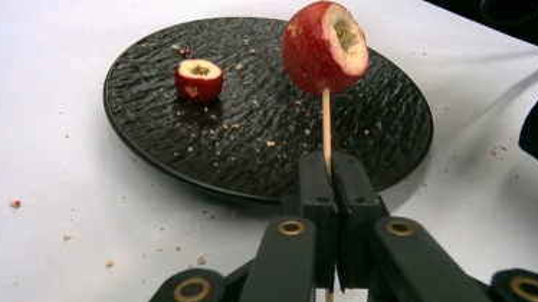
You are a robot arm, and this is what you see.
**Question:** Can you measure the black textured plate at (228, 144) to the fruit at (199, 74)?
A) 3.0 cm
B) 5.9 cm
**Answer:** B

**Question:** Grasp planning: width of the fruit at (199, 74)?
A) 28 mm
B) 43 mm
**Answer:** A

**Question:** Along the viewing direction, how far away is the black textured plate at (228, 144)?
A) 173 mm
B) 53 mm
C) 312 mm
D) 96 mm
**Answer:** A

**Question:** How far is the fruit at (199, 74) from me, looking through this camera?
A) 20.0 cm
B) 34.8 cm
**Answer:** A

